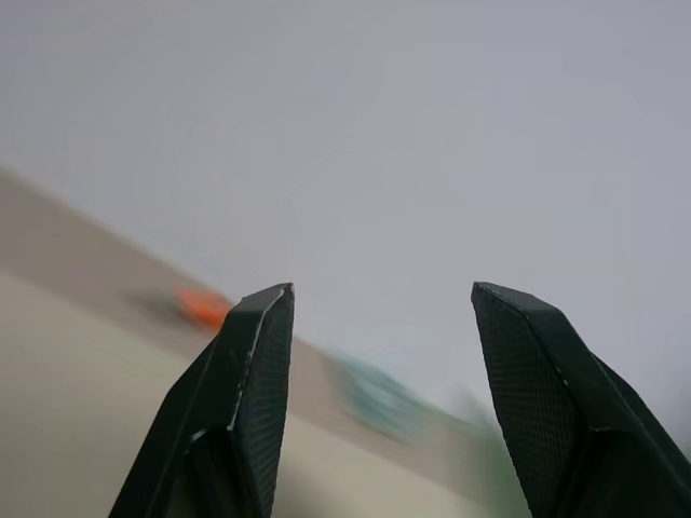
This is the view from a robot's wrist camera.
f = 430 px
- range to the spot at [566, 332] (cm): 7.0
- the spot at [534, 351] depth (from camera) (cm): 7.0
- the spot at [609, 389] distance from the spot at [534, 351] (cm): 1.2
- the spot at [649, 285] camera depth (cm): 79.8
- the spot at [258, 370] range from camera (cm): 6.9
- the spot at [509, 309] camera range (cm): 8.0
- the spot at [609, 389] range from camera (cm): 6.2
